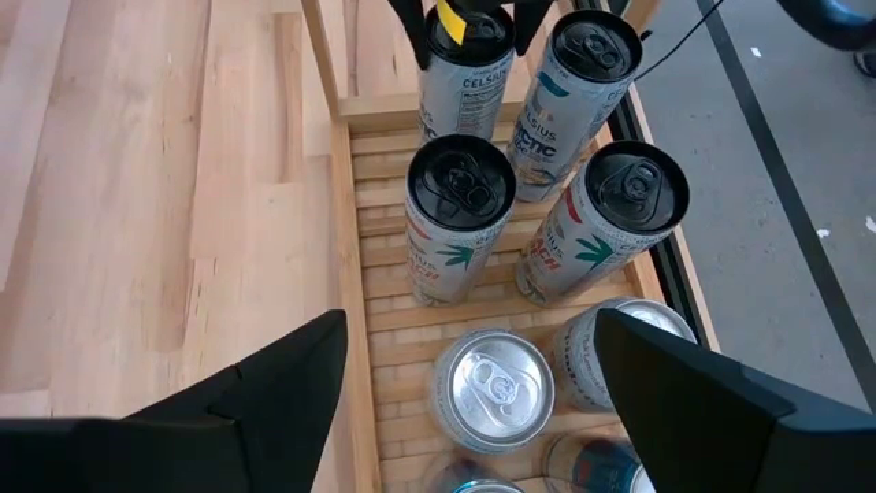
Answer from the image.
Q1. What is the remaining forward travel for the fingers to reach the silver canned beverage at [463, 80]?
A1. 0.170 m

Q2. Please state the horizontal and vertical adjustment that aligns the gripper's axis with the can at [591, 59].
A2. 0.082 m to the right, then 0.069 m up

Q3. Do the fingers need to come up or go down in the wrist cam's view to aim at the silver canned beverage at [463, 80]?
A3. Up

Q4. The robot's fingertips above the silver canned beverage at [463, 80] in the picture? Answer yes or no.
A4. No

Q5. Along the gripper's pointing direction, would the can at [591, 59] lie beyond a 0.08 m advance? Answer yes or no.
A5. Yes

